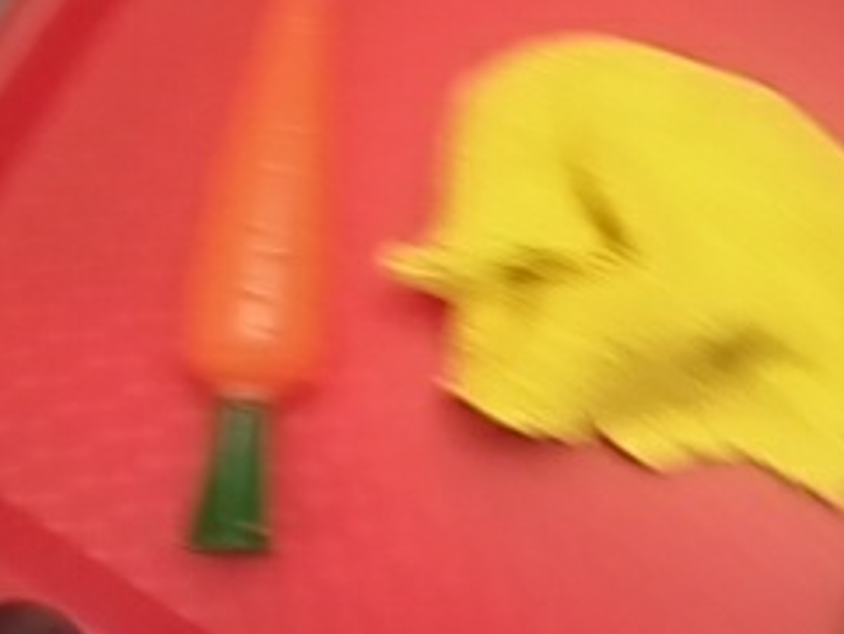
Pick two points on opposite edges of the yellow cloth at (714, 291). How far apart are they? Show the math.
Physical span ≈ 8.5 cm
Edges: (656, 467), (779, 98)
Span in the image = √((779 - 656)² + (467 - 98)²) = 389 px
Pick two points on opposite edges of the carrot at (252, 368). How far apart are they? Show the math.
Physical span ≈ 11.5 cm
Edges: (248, 552), (260, 30)
Span in the image = √((260 - 248)² + (552 - 30)²) = 522 px
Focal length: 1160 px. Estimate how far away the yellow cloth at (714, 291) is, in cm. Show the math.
Distance from the camera = focal length × physical span / span in the image = 1160 × 8.5 / 389 = 25.3 cm
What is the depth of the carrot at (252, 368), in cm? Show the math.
Distance from the camera = focal length × physical span / span in the image = 1160 × 11.5 / 522 = 25.6 cm
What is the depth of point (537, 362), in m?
0.23
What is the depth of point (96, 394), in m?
0.25
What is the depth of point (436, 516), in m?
0.24
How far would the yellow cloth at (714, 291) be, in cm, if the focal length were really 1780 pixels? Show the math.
Distance from the camera = focal length × physical span / span in the image = 1780 × 8.5 / 389 = 38.9 cm
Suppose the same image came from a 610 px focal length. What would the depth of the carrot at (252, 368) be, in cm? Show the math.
Distance from the camera = focal length × physical span / span in the image = 610 × 11.5 / 522 = 13.4 cm
